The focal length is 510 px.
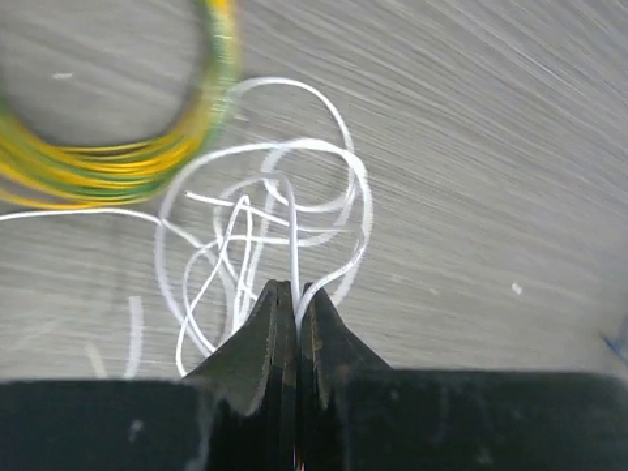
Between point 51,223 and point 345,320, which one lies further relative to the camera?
point 345,320

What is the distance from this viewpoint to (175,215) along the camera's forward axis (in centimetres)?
23.2

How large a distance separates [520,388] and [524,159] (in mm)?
336

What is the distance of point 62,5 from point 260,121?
3.66 inches

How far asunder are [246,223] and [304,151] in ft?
0.153

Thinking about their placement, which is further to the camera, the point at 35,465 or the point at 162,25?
the point at 162,25

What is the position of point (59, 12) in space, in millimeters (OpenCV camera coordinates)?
(-96, -85, 190)

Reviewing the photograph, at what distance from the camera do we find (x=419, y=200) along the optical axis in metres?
0.302

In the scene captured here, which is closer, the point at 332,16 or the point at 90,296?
the point at 90,296

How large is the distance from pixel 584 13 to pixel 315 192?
228 millimetres

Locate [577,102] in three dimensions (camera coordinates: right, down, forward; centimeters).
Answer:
(18.2, -9.2, 35.3)

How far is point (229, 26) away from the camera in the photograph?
0.694ft

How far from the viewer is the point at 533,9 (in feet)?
1.025

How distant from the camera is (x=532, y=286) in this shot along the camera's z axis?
37.6 cm

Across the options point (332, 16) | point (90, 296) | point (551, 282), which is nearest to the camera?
point (90, 296)

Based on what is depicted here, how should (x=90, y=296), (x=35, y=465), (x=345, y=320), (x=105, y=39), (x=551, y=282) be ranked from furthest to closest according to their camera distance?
(x=551, y=282) > (x=345, y=320) > (x=90, y=296) > (x=105, y=39) > (x=35, y=465)

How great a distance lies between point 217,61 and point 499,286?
0.247 metres

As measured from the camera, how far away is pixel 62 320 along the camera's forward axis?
0.218 meters

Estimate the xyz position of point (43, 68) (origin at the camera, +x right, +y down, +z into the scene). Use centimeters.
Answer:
(-10.3, -6.4, 19.2)

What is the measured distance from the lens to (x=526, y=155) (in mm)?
340

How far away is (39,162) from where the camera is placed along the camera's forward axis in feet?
0.614

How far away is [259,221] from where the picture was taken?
253 millimetres

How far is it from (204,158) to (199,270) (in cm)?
5.3
